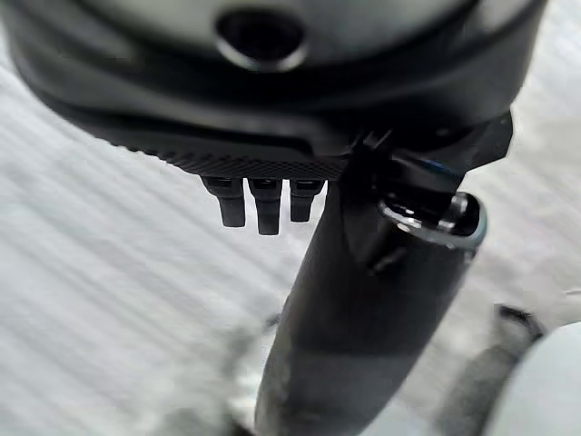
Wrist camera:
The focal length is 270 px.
The range from the camera to the spot at pixel 105,148 is 61 cm.
Of the spot at pixel 329,32 and the spot at pixel 264,394, the one with the larger depth is the spot at pixel 264,394.
Of the spot at pixel 293,296 and the spot at pixel 73,115, the shallower in depth is the spot at pixel 73,115.
The scene depth at the spot at pixel 211,319 is 58 cm.
The Euclidean distance from the spot at pixel 73,115 to the spot at pixel 264,394 measures 12 cm.
The depth of the spot at pixel 231,119 is 6 cm.
Measured point to point, the spot at pixel 211,319 and the spot at pixel 329,32 are 61 cm apart.
The 3D distance between the spot at pixel 231,119 and the spot at pixel 105,148 comes to 70 cm.
